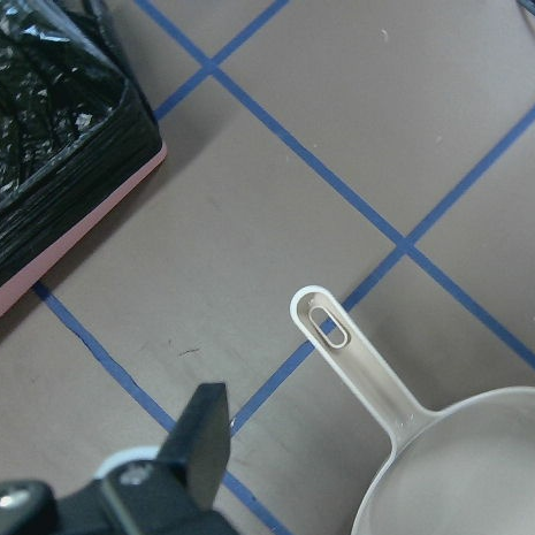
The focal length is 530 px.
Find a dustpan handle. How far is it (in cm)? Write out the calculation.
Position in the image: (348, 351)
Edge pixels: (303, 288), (414, 434)
Size in the image = √((414 - 303)² + (434 - 288)²) = 183 px
True size ≈ 14.8 cm
Distance = focal length × true size / size in the image = 530 × 14.8 / 183 = 42.9 cm
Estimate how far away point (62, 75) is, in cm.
45.8
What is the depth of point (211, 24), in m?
0.51
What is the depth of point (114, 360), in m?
0.43
